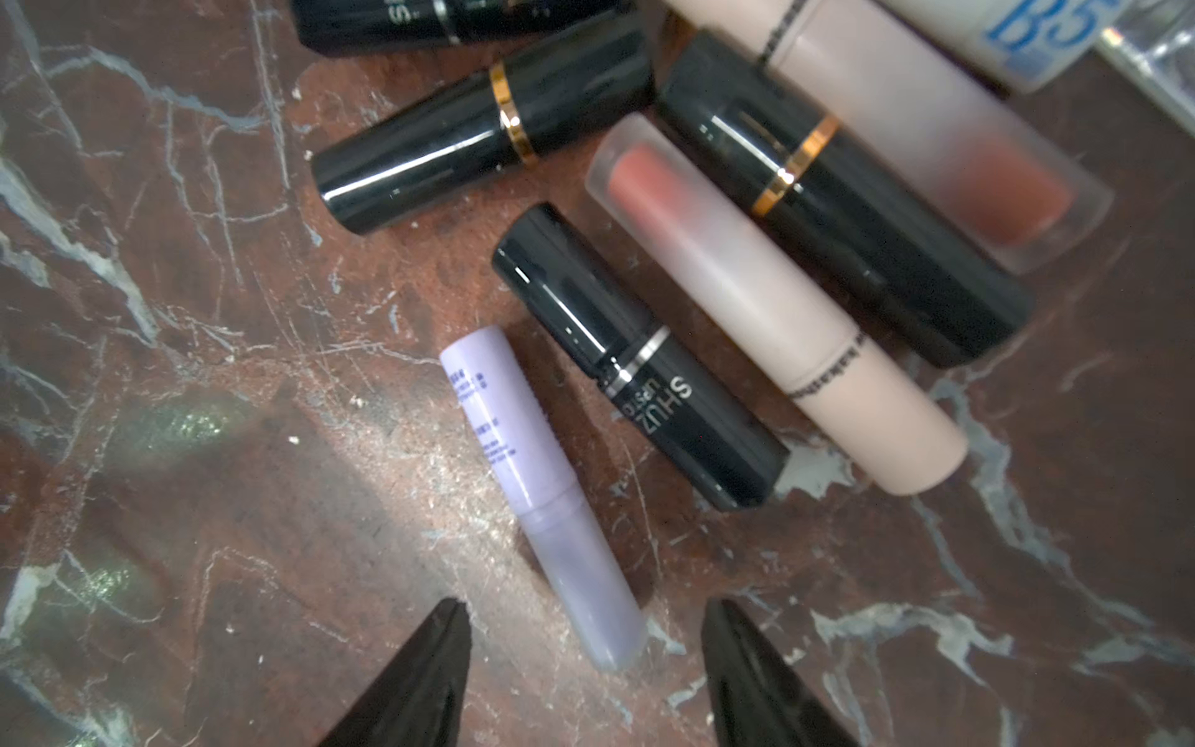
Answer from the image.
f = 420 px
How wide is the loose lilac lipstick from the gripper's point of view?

The loose lilac lipstick: about 1.6cm.

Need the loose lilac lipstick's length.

close to 8.2cm

